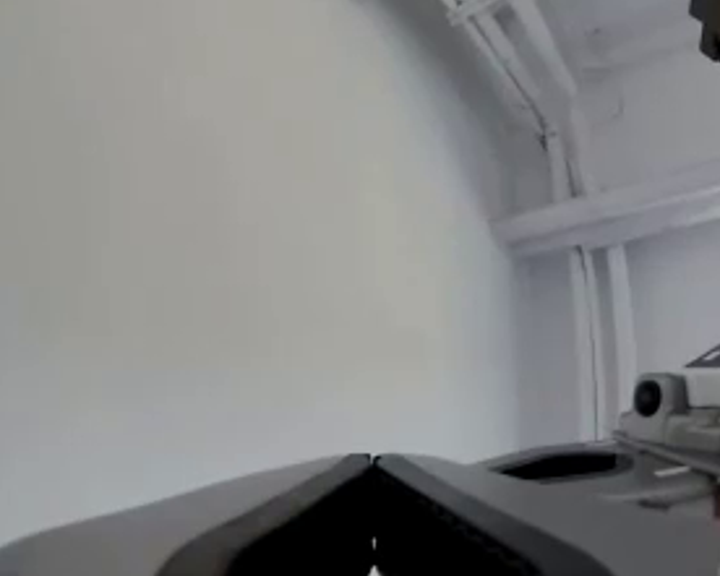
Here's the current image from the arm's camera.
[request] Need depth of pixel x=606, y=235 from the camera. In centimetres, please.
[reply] around 175.2 cm
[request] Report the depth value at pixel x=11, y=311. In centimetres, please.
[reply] around 55.0 cm
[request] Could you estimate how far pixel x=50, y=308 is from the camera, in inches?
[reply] around 23.6 in
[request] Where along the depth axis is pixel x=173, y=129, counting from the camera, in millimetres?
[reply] around 796 mm
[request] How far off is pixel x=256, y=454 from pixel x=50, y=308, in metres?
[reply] around 0.542 m
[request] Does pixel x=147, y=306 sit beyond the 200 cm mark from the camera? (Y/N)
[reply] N
